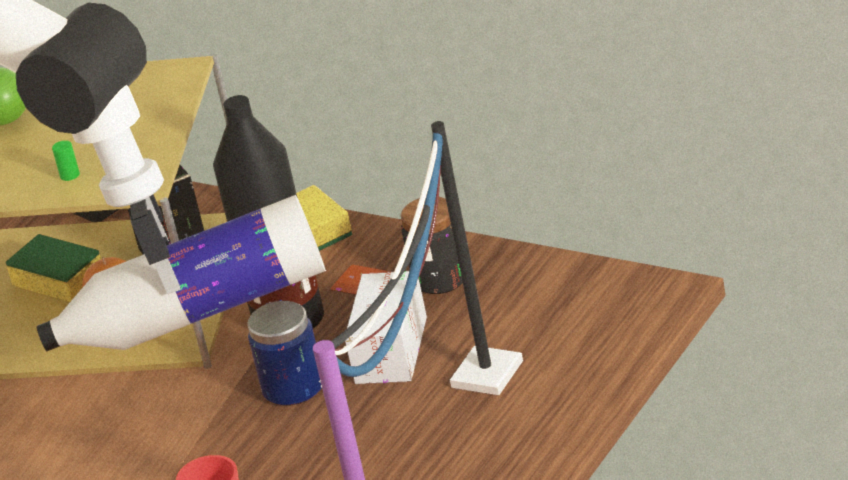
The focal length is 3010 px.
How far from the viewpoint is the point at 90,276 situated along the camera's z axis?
3.679m

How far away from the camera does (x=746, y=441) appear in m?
4.314

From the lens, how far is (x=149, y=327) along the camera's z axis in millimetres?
3211

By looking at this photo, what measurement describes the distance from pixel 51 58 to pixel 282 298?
1.987 ft

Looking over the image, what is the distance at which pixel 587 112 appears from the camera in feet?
16.782

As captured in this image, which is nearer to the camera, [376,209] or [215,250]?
[215,250]

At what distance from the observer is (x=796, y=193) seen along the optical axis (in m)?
4.808

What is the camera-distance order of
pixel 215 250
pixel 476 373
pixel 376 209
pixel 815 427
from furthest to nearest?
pixel 376 209, pixel 815 427, pixel 476 373, pixel 215 250

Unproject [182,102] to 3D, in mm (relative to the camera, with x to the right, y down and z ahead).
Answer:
(-292, -166, 3636)

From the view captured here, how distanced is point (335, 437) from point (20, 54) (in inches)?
20.46

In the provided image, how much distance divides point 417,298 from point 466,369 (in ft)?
0.419

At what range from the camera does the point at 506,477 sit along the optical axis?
332.5 cm

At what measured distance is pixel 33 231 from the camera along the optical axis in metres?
3.895

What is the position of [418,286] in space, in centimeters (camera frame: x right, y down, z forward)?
(-0.7, 5.5, 356.7)

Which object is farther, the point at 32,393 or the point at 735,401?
the point at 735,401

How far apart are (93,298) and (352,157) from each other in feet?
6.376

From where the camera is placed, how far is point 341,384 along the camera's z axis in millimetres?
3146
